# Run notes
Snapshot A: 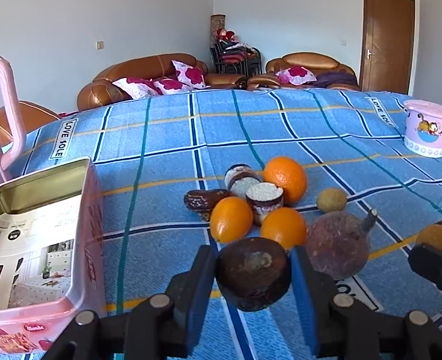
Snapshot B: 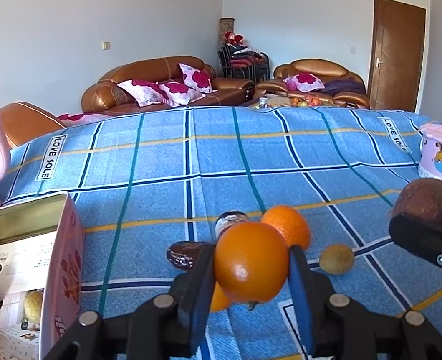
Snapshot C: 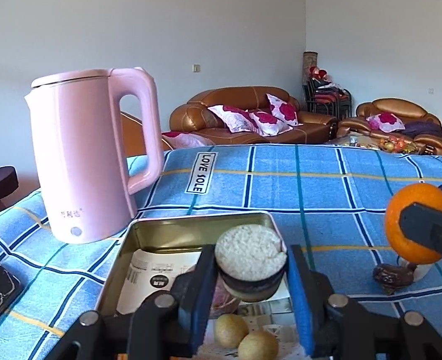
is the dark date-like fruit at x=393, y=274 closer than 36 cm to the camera yes
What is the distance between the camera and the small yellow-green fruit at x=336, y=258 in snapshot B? The depth is 18.0 cm.
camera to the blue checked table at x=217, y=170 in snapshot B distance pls It's roughly 33.2 cm from the lens.
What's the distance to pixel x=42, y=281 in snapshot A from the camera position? 16.6 cm.
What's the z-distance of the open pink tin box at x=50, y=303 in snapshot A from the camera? I'd say 10.3 cm.
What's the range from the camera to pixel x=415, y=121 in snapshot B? I'd say 42.5 cm.
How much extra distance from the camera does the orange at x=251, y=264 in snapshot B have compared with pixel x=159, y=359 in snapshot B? 4.6 cm farther.
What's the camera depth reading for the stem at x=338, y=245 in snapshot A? Looks like 14.3 cm.
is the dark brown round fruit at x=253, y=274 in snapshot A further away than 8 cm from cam yes
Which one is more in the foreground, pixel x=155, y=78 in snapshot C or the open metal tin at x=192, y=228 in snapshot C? It's the open metal tin at x=192, y=228 in snapshot C.
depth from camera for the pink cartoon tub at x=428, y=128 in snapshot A Looks like 31.0 cm.
